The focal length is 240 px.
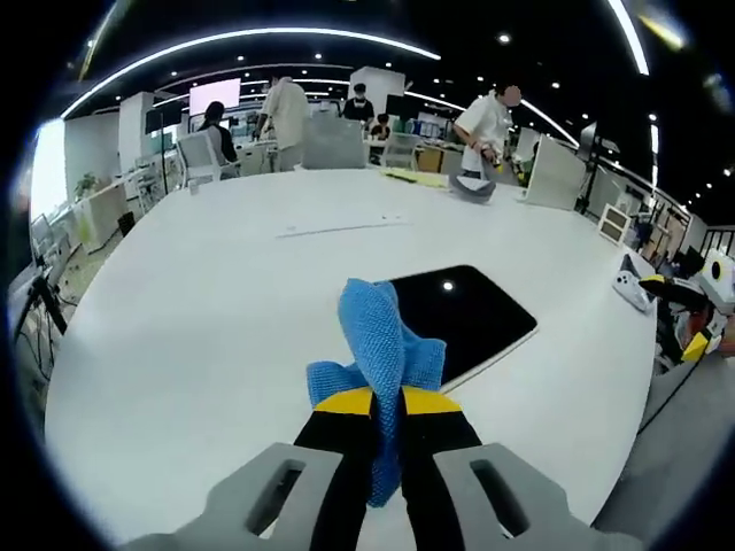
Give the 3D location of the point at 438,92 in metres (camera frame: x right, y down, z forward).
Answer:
(1.431, -4.725, 4.594)

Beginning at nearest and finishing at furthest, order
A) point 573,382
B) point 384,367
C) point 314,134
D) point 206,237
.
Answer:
point 384,367 → point 573,382 → point 206,237 → point 314,134

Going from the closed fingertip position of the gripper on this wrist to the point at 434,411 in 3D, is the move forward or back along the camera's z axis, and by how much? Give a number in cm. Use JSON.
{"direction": "back", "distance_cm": 4.3}

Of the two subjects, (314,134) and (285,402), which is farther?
(314,134)

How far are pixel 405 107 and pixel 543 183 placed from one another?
3267 mm

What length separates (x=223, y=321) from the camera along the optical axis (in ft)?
0.76

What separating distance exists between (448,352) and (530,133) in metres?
6.57

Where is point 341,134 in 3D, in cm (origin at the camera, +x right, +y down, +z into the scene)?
(-26.9, -100.5, 143.5)

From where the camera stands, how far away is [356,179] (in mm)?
812

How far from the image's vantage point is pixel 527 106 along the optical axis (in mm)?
3752

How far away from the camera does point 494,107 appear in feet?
3.71

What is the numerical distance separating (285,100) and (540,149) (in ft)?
6.45

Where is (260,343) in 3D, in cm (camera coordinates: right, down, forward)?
(-12.2, 6.3, 21.8)

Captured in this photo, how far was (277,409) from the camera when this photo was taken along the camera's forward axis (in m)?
0.17

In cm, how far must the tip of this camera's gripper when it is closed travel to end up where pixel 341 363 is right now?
10.0

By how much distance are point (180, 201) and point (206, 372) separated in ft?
2.31

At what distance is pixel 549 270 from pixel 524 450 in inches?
16.14

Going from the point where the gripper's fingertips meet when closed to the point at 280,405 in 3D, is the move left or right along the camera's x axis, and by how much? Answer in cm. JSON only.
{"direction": "left", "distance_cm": 8.0}

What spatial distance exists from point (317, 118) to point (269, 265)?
1.45 m

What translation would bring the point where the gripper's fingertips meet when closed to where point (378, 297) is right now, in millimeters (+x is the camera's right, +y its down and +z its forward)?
(1, -41, 10)

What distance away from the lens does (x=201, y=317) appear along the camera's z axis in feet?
0.75

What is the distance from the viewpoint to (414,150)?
9.329 ft

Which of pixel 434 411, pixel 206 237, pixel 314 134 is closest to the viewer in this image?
pixel 434 411

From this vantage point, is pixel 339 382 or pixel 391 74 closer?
pixel 339 382

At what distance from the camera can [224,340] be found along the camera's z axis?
0.694ft

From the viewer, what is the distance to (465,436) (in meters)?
0.07

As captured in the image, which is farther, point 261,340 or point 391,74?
point 391,74
